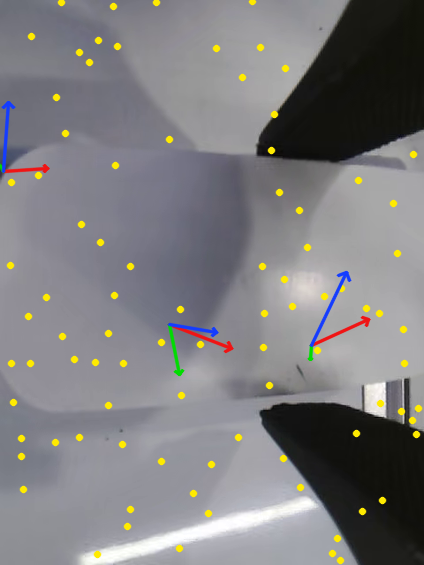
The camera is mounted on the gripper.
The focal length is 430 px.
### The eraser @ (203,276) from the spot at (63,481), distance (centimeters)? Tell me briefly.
Looks like 8.0 centimetres.

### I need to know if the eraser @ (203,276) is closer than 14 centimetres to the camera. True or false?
True.

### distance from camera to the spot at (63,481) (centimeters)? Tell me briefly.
Estimated at 13.2 centimetres.

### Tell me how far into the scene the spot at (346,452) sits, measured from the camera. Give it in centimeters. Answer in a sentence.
I'd estimate 8.6 centimetres.

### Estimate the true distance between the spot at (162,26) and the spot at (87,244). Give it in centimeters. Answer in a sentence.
They're about 8.9 centimetres apart.

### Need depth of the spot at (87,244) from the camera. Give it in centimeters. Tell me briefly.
About 9.8 centimetres.

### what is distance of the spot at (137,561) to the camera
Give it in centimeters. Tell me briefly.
Roughly 14.0 centimetres from the viewpoint.

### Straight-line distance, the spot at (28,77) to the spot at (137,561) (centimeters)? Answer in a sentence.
It's about 15.4 centimetres.

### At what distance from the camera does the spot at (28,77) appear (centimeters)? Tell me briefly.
Looks like 12.9 centimetres.

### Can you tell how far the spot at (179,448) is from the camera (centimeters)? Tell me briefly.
Roughly 14.5 centimetres from the viewpoint.

